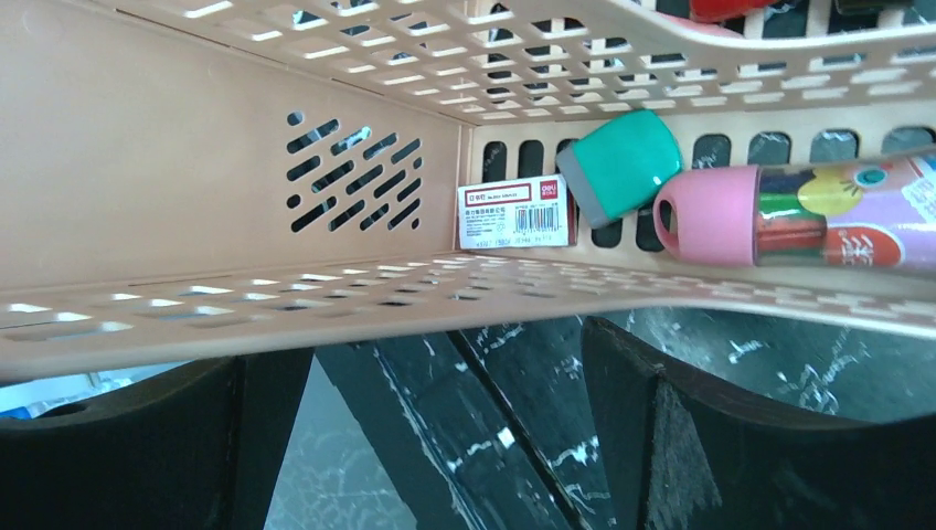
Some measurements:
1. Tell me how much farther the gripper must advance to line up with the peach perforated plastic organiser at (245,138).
About 9.2 cm.
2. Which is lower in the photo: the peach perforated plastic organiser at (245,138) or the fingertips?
The fingertips.
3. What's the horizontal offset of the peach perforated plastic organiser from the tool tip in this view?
Left 8.6 cm.
